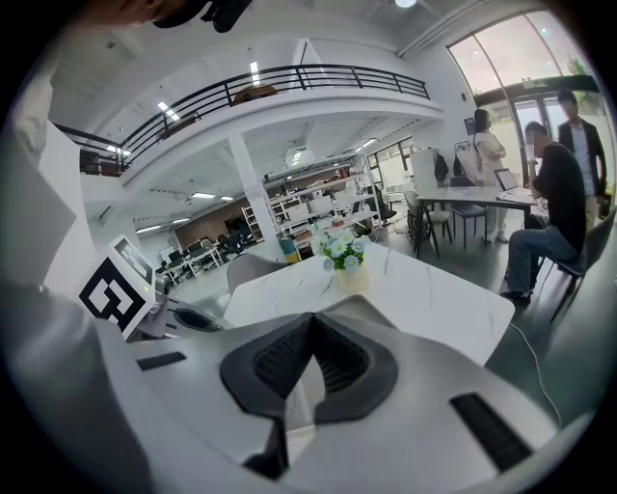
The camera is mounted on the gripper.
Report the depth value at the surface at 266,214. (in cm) 224.1 cm
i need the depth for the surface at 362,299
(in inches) 13.1 in
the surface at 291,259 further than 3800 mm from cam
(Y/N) N
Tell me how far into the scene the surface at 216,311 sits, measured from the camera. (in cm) 242.1 cm
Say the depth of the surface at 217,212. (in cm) 547.1 cm
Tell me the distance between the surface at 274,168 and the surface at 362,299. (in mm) 5282 mm
